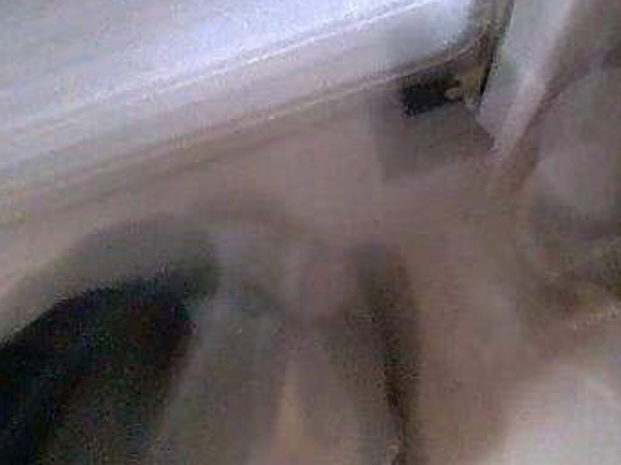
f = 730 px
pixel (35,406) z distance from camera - 73 millimetres.
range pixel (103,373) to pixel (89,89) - 483 millimetres.
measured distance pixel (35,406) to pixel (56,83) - 503 millimetres.
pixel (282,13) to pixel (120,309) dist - 459 millimetres.
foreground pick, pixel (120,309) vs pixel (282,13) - Pixel (120,309).
